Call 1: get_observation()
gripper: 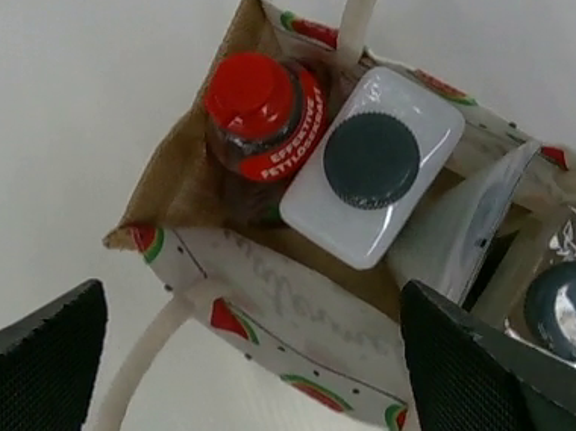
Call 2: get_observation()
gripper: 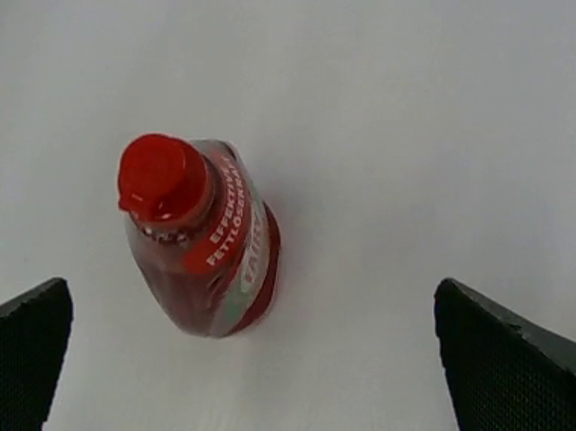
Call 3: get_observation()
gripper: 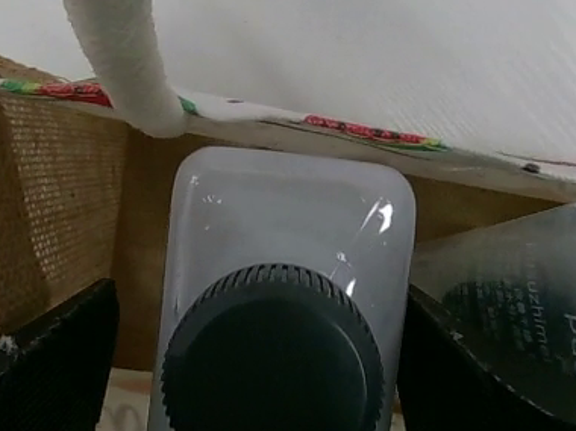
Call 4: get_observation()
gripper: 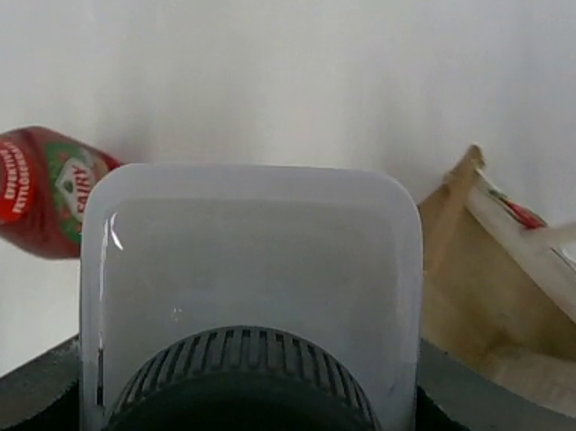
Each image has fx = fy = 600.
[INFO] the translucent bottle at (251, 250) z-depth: 9.4 centimetres
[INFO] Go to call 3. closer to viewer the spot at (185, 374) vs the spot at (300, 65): the spot at (185, 374)
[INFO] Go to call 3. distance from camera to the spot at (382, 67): 26.6 centimetres
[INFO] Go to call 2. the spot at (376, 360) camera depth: 36.0 centimetres
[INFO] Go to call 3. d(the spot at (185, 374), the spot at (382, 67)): 20.5 centimetres
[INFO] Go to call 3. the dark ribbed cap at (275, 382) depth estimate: 9.1 centimetres
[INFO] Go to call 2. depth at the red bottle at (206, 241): 21.2 centimetres
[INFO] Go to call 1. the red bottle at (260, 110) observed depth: 20.5 centimetres
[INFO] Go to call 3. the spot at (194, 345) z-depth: 9.1 centimetres
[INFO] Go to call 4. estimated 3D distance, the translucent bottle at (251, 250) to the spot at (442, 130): 39.2 centimetres
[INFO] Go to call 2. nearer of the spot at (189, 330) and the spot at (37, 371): the spot at (37, 371)
